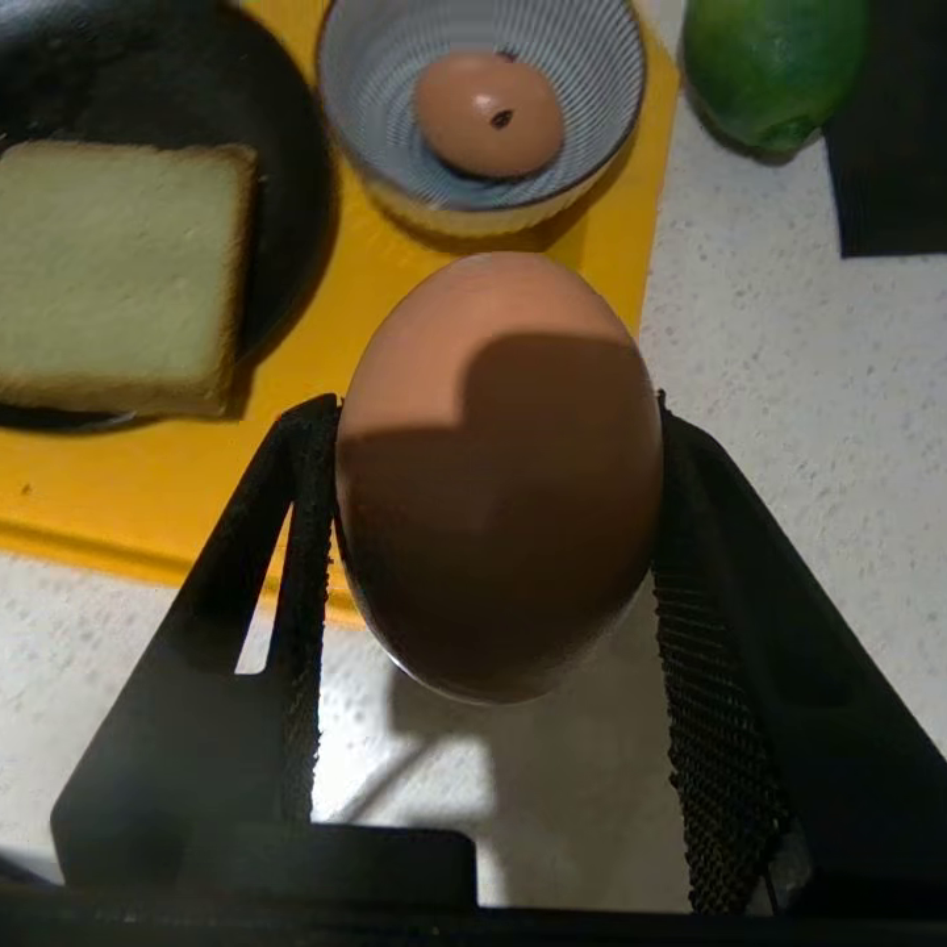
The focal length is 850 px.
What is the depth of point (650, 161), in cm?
32.2
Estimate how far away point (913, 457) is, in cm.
33.1
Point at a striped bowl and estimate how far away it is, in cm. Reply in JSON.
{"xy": [387, 37], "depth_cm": 30.9}
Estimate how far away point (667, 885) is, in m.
0.296
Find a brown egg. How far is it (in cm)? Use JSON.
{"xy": [487, 109], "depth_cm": 30.6}
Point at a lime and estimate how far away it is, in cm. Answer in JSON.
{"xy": [772, 50], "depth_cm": 30.9}
